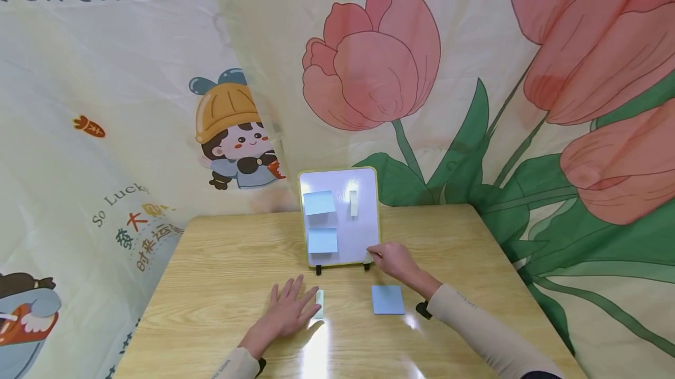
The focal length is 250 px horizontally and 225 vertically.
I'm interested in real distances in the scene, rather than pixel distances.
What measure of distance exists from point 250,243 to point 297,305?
12.10 inches

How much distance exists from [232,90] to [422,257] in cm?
70.7

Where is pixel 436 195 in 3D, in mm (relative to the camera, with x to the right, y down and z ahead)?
(334, 25, 852)

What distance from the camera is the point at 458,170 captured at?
0.742m

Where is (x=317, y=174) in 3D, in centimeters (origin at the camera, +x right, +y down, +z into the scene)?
(-5.7, -4.3, 65.1)

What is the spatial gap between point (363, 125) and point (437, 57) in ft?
0.714

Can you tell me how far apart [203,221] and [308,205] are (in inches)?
16.42

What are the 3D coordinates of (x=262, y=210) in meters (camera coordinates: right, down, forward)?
(-0.267, 0.083, 0.867)

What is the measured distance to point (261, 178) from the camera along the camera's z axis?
76.2 centimetres

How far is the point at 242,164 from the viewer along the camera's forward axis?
0.705m

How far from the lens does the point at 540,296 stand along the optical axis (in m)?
0.641

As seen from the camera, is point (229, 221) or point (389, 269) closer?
point (389, 269)

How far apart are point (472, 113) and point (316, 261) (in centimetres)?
57.2

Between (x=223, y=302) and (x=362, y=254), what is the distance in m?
0.385

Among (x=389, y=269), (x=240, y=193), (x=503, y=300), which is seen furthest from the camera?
(x=240, y=193)

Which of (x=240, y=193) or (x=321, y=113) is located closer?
(x=321, y=113)

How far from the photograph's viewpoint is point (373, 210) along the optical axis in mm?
677

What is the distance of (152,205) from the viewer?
782 mm

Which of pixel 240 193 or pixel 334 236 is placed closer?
pixel 334 236

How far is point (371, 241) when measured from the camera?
69.1cm

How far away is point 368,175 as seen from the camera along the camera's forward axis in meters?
0.659

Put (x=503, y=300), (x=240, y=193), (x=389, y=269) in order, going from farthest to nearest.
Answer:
(x=240, y=193) > (x=503, y=300) > (x=389, y=269)

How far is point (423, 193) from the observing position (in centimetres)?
83.2
